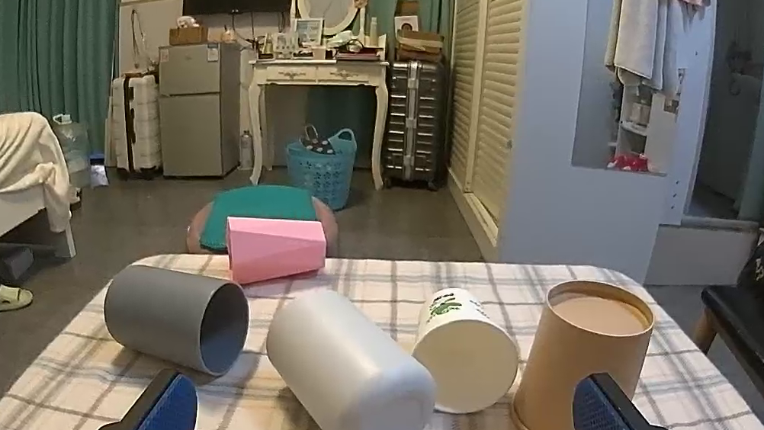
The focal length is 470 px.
Putting the brown paper cup at pixel (592, 328) into the spot the grey cup at pixel (181, 318) currently occupies means moving it which way in the image, left or right?
Left.
Which side edge of the image is the grey cup at pixel (181, 318) close to, left or right?
Left.
Does moving the pink box at pixel (267, 248) to the image centre require increasing its x-coordinate?
Yes.
To crop this photo so the brown paper cup at pixel (592, 328) stays in but the plain white cup at pixel (470, 355) is cut off, which side should I trim from, right or left?
Left.
